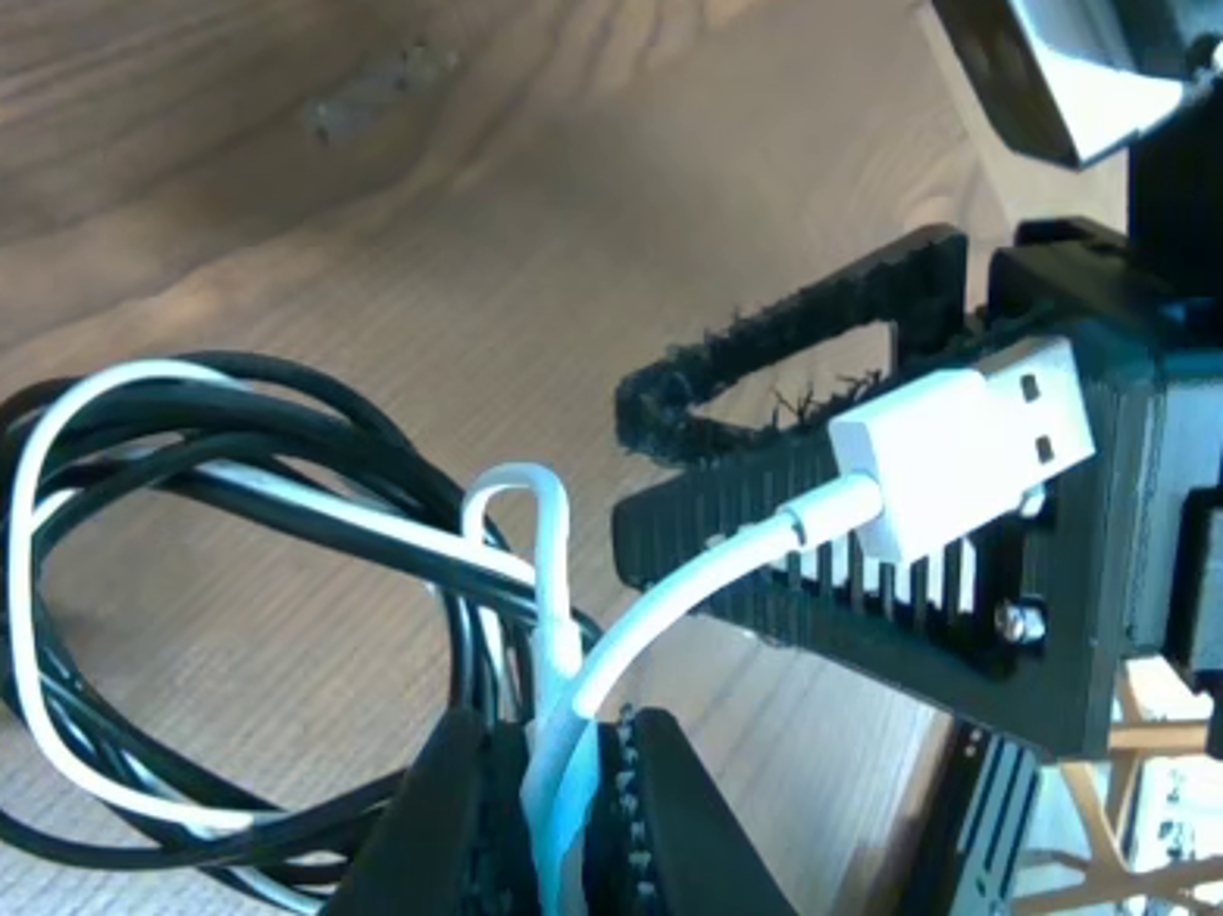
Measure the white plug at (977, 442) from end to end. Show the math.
Real span ≈ 3.1 cm
Edges: (880, 487), (1082, 395)
Span in pixels = √((1082 − 880)² + (487 − 395)²) = 222 px
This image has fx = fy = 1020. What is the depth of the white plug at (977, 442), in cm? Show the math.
Depth = focal length × real span / span in pixels = 1020 × 3.1 / 222 = 14.2 cm
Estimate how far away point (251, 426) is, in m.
0.162
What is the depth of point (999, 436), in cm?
13.9
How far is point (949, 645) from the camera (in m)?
0.159
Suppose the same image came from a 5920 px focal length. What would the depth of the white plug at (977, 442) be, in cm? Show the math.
Depth = focal length × real span / span in pixels = 5920 × 3.1 / 222 = 82.7 cm
